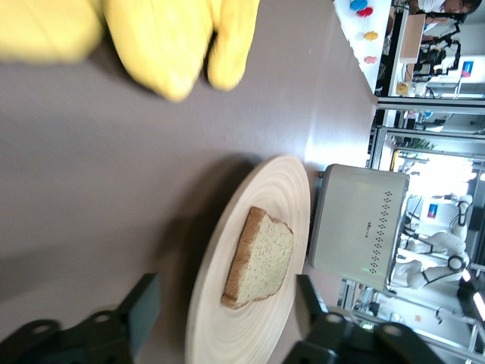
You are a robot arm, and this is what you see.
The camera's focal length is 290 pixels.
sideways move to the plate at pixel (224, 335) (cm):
1.0 left
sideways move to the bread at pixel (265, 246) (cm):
3.1 right
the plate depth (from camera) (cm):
29.6
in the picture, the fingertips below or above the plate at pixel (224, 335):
above
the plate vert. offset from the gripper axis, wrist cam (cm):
10.1 down
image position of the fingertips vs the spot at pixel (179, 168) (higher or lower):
lower
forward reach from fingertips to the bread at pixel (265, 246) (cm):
13.2
